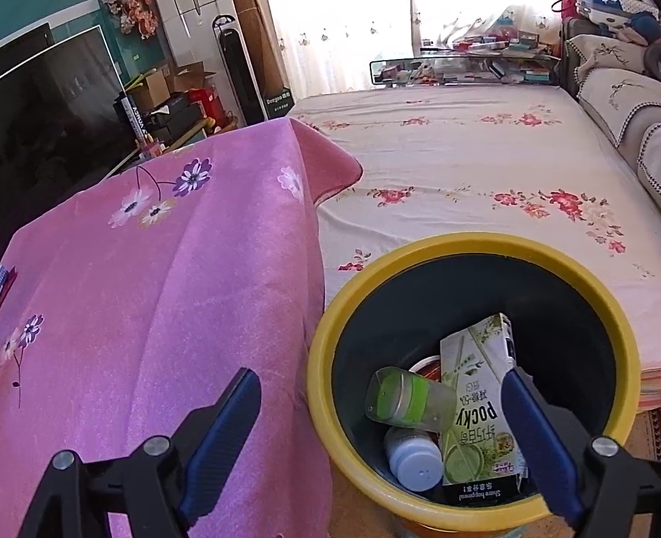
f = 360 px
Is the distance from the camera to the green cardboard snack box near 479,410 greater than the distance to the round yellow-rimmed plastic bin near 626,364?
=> Yes
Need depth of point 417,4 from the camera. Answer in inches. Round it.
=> 79 in.
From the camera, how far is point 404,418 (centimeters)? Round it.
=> The camera is 28 cm from point 404,418.
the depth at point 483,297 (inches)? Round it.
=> Estimated at 12 in.
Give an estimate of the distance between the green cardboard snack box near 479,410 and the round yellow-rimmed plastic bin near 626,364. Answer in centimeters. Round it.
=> They're about 14 cm apart.
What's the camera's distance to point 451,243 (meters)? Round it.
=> The camera is 0.29 m from point 451,243.
